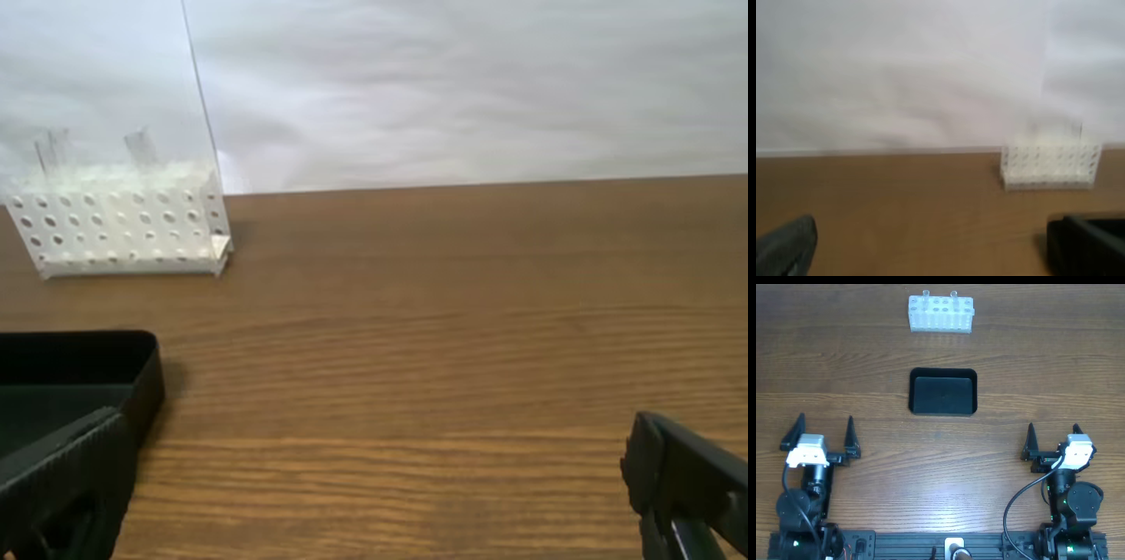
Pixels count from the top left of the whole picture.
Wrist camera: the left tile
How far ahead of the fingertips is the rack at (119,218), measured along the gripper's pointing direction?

About 35.0 centimetres

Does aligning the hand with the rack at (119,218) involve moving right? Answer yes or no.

No

